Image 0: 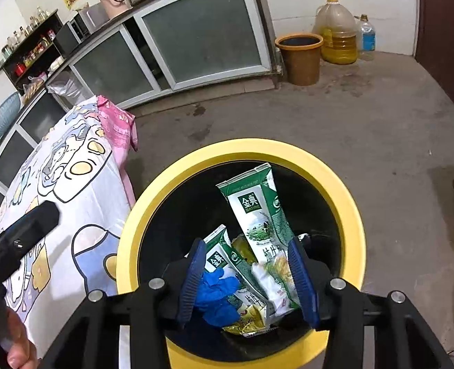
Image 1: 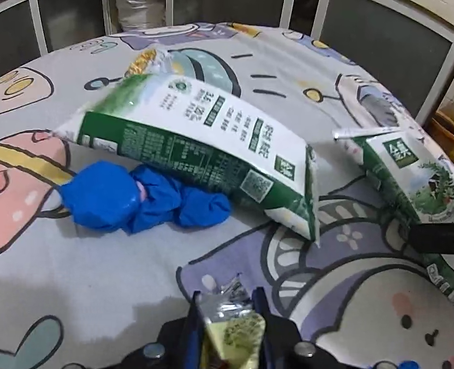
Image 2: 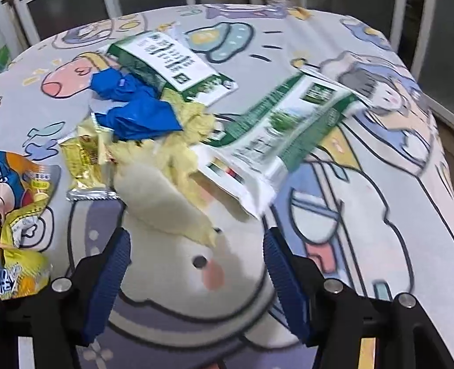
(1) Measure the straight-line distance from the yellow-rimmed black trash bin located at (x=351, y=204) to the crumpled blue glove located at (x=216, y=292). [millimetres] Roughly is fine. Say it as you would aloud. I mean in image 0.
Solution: two hundred twenty millimetres
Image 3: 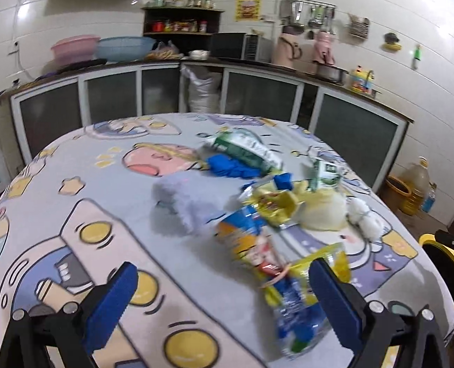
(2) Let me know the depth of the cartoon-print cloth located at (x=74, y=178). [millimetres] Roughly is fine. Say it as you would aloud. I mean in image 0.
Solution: three hundred seven millimetres
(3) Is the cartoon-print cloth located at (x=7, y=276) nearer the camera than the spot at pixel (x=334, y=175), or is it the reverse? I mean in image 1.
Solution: the cartoon-print cloth located at (x=7, y=276)
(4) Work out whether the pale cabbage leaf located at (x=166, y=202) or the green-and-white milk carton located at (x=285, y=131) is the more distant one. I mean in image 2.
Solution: the green-and-white milk carton
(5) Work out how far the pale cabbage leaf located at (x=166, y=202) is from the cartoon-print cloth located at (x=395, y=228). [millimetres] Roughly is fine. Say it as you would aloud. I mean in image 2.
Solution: one hundred sixty-seven millimetres
